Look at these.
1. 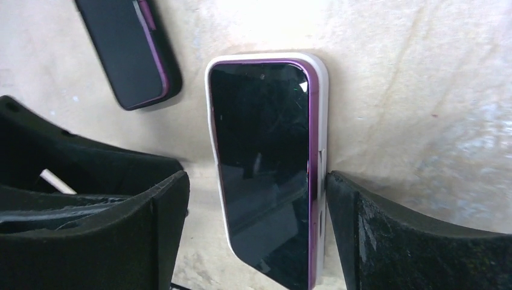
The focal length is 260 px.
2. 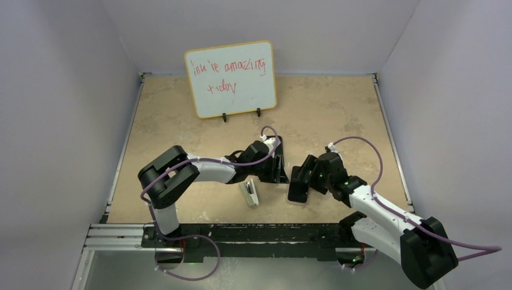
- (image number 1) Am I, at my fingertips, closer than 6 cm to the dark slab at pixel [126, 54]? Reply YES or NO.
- NO
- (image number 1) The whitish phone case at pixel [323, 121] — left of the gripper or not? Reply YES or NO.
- NO
